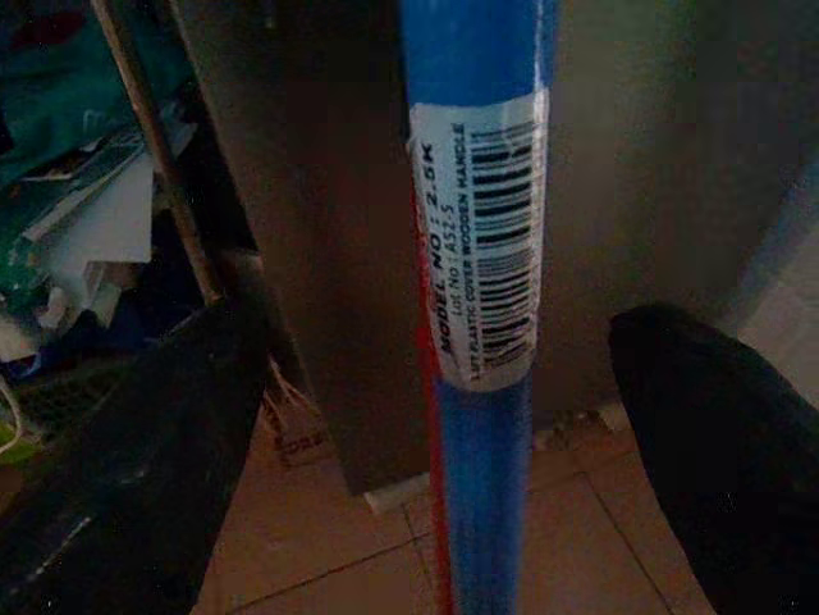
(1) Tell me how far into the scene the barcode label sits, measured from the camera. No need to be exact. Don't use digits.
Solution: Seven centimetres
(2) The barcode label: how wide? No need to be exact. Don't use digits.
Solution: Two centimetres
